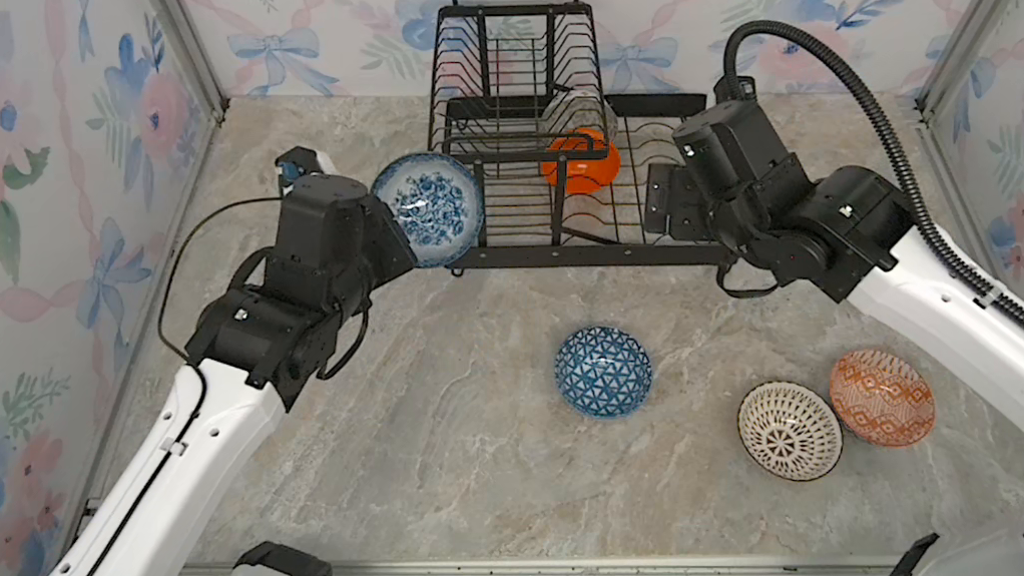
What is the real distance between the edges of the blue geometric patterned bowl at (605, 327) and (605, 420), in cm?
10.9
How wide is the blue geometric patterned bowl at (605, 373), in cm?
11.8
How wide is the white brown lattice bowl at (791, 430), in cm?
12.1
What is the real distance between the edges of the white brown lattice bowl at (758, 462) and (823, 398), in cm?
10.4
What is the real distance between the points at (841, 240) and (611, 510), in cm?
49.7
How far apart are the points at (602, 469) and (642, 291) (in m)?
0.24
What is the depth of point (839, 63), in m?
0.49
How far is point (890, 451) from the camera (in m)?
0.87
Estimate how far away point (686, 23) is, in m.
1.14
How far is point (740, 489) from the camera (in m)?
0.85
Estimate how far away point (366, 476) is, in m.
0.86
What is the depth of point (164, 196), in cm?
111.1
